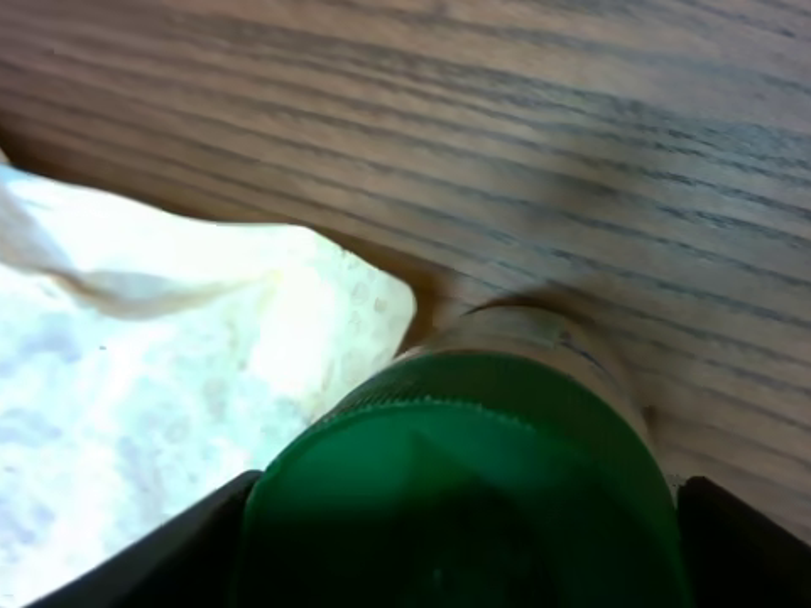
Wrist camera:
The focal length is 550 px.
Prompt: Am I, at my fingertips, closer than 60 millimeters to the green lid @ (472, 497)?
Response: yes

